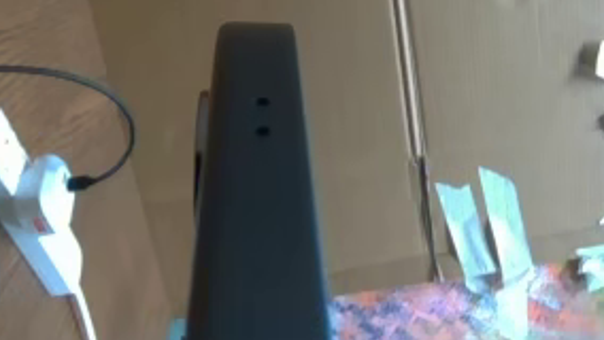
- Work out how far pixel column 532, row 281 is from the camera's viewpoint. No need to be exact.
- Close to 119 centimeters.
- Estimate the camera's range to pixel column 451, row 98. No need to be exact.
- Roughly 106 centimeters.
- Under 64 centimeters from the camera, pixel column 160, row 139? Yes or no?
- No
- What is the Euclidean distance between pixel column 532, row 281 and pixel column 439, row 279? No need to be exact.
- It comes to 16 centimeters.
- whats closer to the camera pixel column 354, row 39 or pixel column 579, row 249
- Pretty sure it's pixel column 354, row 39.
